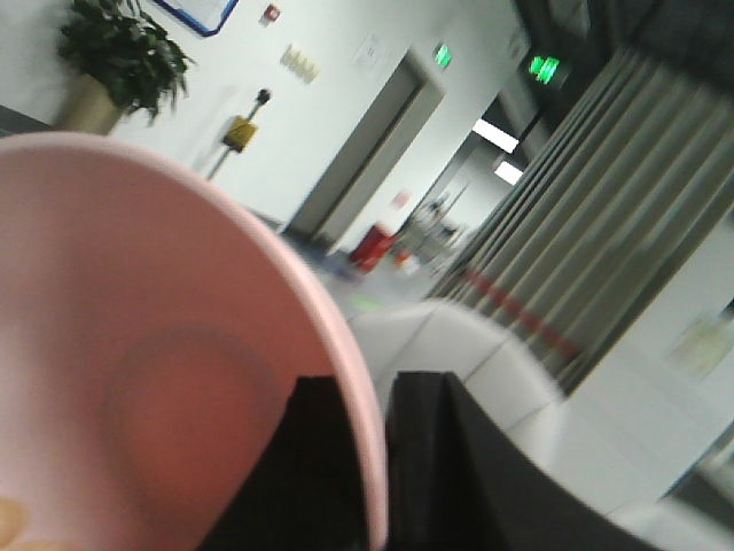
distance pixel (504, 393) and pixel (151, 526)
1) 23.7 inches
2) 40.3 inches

2) 40.3 inches

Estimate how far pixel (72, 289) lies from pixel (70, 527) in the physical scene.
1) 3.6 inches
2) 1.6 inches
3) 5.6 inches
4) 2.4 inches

4) 2.4 inches

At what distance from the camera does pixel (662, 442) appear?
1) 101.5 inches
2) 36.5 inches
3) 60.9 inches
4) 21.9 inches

1) 101.5 inches

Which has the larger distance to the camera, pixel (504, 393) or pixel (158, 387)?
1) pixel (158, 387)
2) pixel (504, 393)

2) pixel (504, 393)

